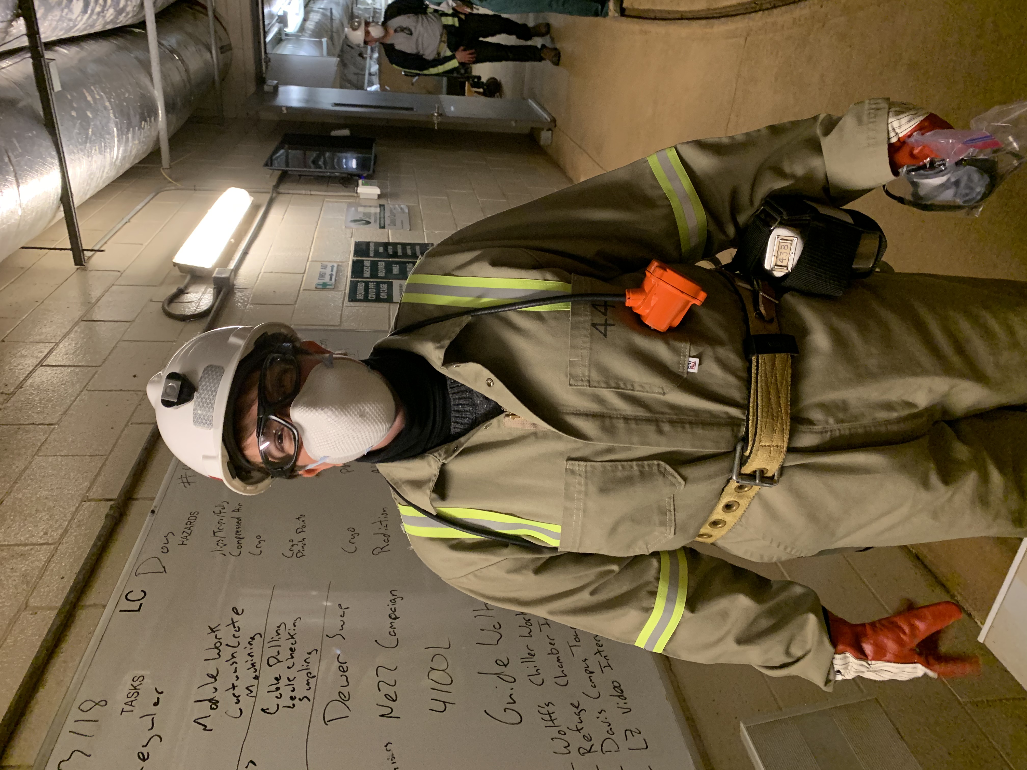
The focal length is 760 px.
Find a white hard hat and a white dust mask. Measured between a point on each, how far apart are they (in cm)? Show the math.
White hard hat: pixel (207, 403), depth: about 110.6 cm
White dust mask: pixel (342, 410), depth: about 109.1 cm
Offset in the image plane: about 19.9 cm
Depth offset = 110.6 - 109.1 = 1.5 cm
Straight-line distance = sqrt(offset in the image plane^2 + depth offset^2) = sqrt(19.9^2 + 1.5^2) = 20.0 cm
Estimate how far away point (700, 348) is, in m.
1.065
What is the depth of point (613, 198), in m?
1.193
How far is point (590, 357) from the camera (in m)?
1.064
